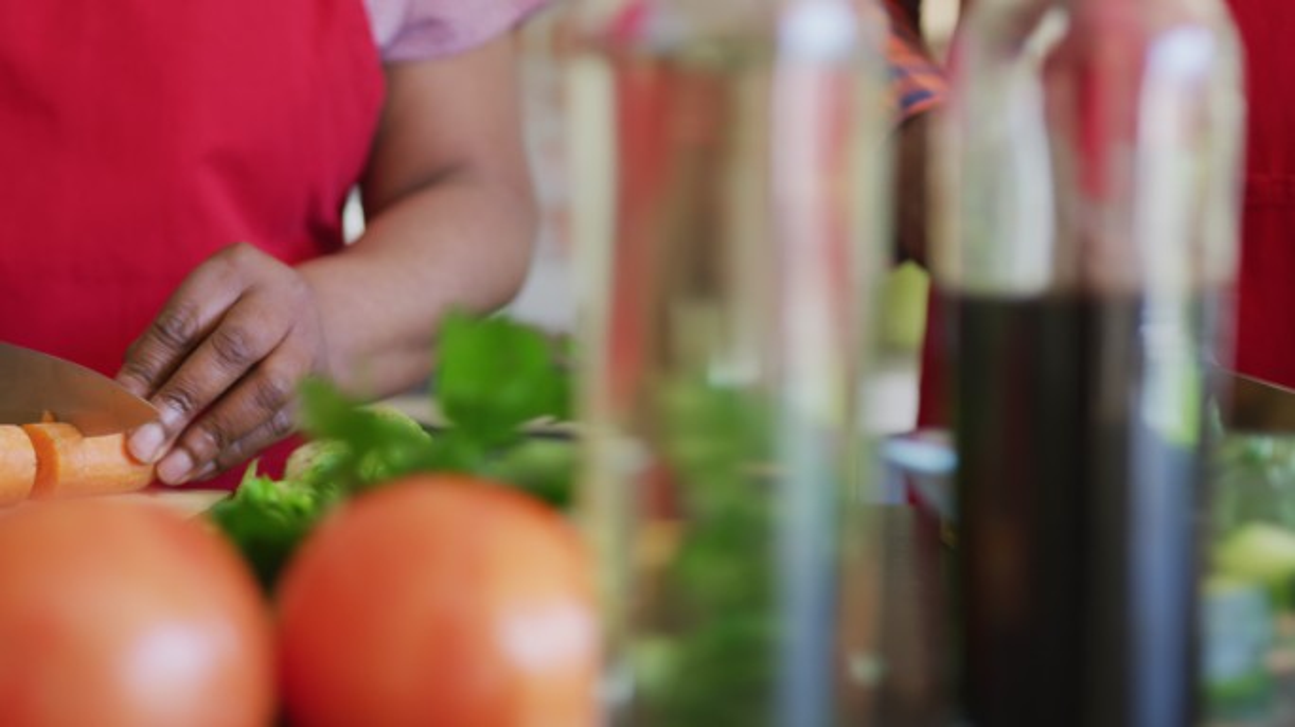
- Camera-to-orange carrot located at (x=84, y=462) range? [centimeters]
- From the viewpoint of this photo, the orange carrot located at (x=84, y=462) is 115.9 centimetres away.
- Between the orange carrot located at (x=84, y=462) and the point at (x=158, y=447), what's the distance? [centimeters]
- Measured point to point, the orange carrot located at (x=84, y=462) and the point at (x=158, y=447) are 6.5 centimetres apart.
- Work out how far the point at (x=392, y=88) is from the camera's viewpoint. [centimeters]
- The camera is separated from the point at (x=392, y=88) by 155.9 centimetres.
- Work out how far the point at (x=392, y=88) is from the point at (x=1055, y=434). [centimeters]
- Straight-line distance, the point at (x=392, y=88) to the point at (x=1055, y=434): 85.2 centimetres.
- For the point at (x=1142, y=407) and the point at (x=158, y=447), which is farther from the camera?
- Of the point at (x=1142, y=407) and the point at (x=158, y=447), the camera is farther from the point at (x=158, y=447).
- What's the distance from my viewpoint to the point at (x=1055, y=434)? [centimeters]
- The camera is separated from the point at (x=1055, y=434) by 78.1 centimetres.
